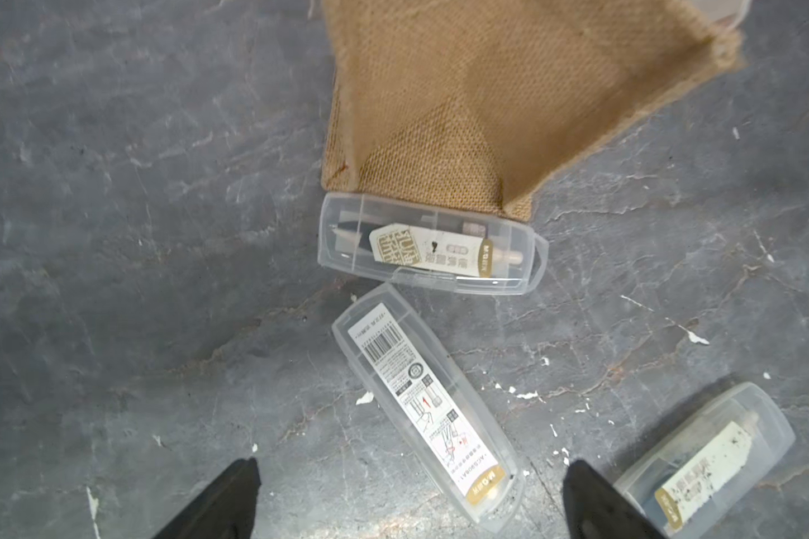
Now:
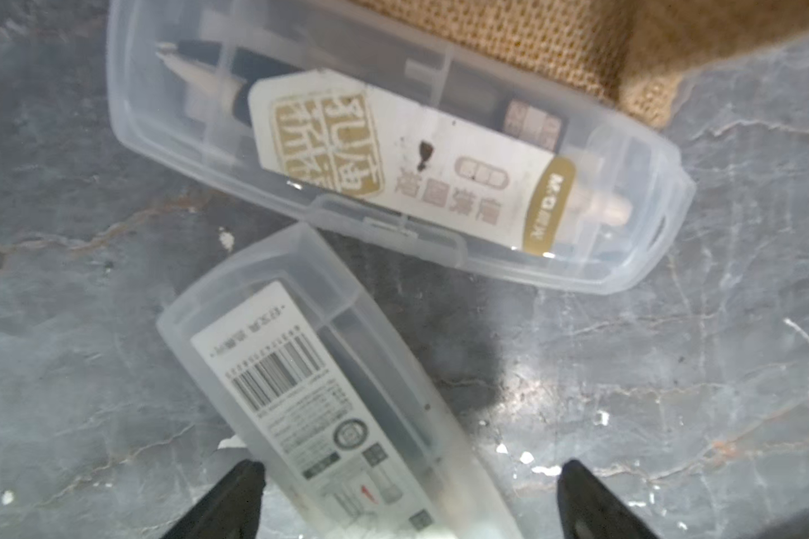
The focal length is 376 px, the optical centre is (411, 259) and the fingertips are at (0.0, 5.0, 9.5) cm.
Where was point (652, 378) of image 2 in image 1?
[564, 336]
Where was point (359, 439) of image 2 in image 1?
[419, 373]
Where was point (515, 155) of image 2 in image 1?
[469, 241]
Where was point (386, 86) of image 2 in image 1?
[416, 225]
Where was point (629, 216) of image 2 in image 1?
[522, 258]
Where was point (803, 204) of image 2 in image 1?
[607, 241]
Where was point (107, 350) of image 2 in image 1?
[303, 358]
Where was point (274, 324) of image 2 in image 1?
[380, 321]
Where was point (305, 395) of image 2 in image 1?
[395, 352]
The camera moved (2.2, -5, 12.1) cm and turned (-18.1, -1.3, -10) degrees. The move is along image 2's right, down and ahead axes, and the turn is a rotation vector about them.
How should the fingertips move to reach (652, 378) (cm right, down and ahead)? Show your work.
Match in image 1: (564, 336)
Lens distortion: small
Corrected for the turn = (564, 336) rotated by (18.1, 1.3, 10) degrees = (565, 243)
Shift in y = 243 - 378 = -135 px
Pixels from centre = 243 - 259 = -16 px
Depth = (focal length * move down - pixels from centre * move ahead) / shift = (376 * (-5) - (-16) * 12.1) / (-135) = (-1880 - (-193.6)) / (-135) = -1686.4 / (-135) = 12.5 cm
Right of the camera: about 8.0 cm
Down from the camera: about 3.7 cm
Offset = (right, down, depth) - fingertips = (8.0, 3.7, 12.5) - (0.0, 5.0, 9.5) = (8.0, -1.3, 3.0) cm
Between the fingers? no
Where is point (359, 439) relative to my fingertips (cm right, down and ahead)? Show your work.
Match in image 1: (419, 373)
Lens distortion: small
Corrected for the turn = (419, 373) rotated by (18.1, 1.3, 10) degrees = (418, 252)
Shift in y = 252 - 439 = -187 px
Pixels from centre = 252 - 259 = -7 px
Depth = (focal length * move down - pixels from centre * move ahead) / shift = (376 * (-5) - (-7) * 12.1) / (-187) = (-1880 - (-84.7)) / (-187) = -1795.3 / (-187) = 9.6 cm
Right of the camera: about -1.3 cm
Down from the camera: about 4.3 cm
Offset = (right, down, depth) - fingertips = (-1.3, 4.3, 9.6) - (0.0, 5.0, 9.5) = (-1.3, -0.7, 0.1) cm
Between the fingers? yes
